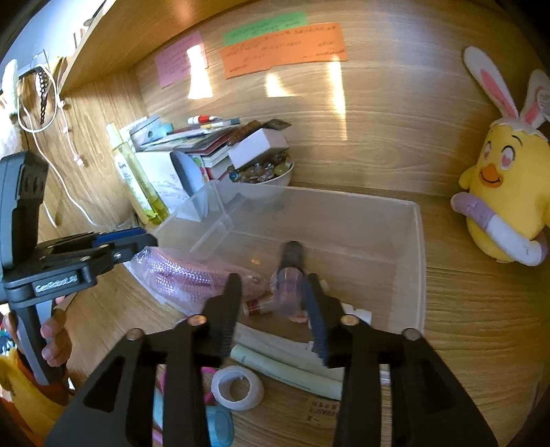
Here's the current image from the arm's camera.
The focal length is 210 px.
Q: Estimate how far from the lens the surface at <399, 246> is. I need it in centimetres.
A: Its depth is about 20.1 centimetres.
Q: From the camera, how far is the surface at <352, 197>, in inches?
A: Depth: 7.8 inches.
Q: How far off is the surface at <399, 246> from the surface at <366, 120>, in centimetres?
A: Approximately 19.0 centimetres.
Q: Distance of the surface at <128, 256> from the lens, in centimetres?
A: It's 13.6 centimetres away.
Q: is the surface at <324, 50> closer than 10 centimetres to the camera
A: No.
